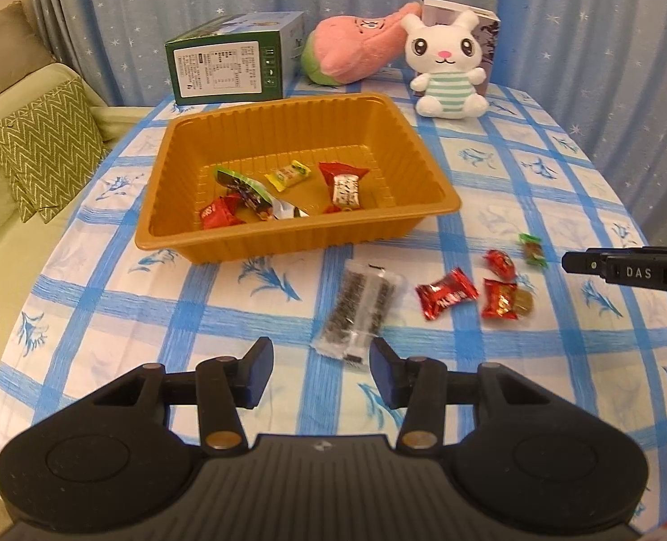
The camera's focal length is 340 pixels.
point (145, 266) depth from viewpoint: 0.293 m
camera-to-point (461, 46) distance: 0.390 m
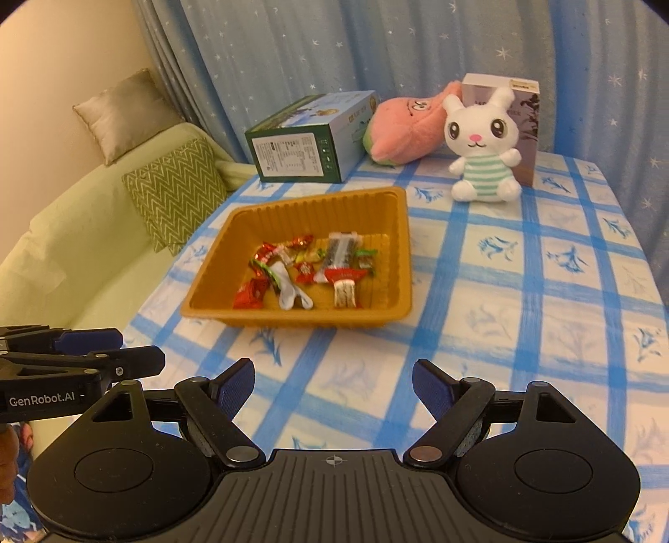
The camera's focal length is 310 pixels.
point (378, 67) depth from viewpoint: 0.701 m
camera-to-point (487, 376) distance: 0.283 m
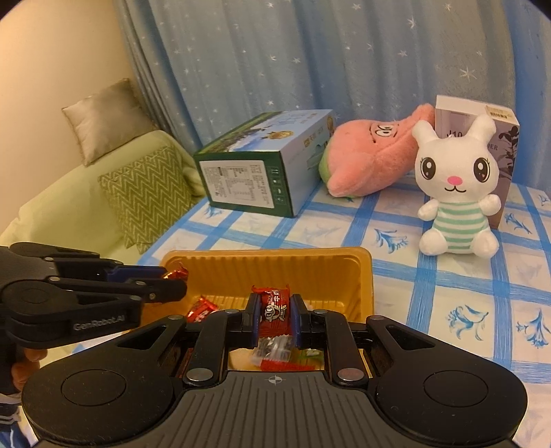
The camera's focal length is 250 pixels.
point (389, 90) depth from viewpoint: 0.514 m
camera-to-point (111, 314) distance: 0.116 m
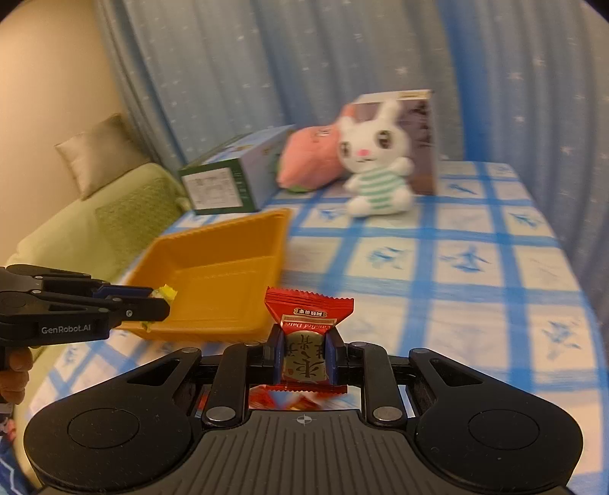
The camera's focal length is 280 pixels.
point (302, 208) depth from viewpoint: 0.558 m
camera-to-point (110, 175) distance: 1.178 m
